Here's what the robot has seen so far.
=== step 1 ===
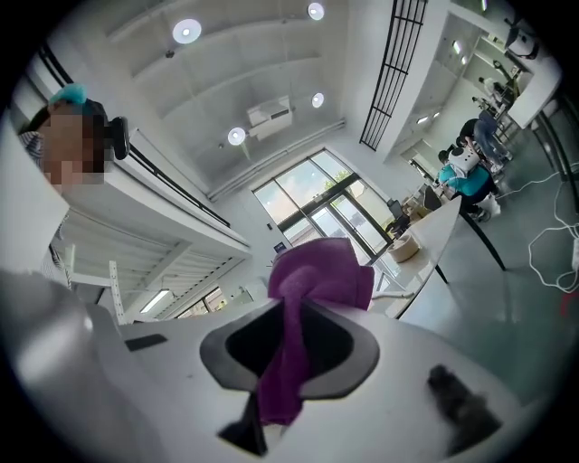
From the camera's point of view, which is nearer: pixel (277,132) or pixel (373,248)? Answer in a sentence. That would be pixel (373,248).
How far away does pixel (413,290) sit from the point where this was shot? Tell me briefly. 0.40 m, roughly.
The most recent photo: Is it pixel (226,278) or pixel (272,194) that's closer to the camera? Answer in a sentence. The nearer one is pixel (226,278).
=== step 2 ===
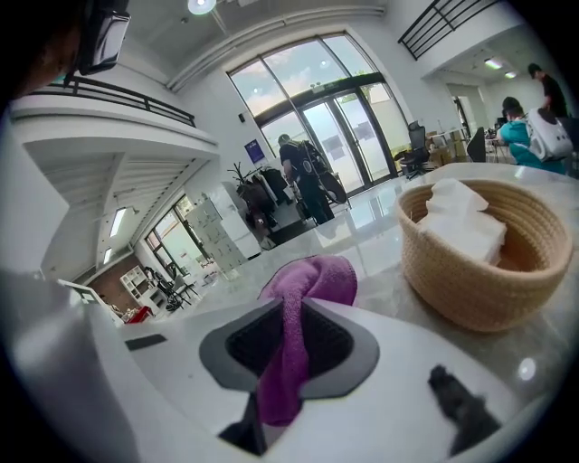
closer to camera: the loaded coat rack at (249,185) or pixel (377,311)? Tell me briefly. Looks like pixel (377,311).
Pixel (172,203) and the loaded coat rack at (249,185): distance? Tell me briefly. roughly 3.11 m
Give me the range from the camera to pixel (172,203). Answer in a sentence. That's 3.36 m.
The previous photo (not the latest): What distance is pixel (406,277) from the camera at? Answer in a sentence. I'd say 0.52 m.
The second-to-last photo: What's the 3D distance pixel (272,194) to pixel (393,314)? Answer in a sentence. They're about 4.83 m apart.
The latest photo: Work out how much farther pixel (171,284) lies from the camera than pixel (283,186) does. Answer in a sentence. That's about 0.99 m.
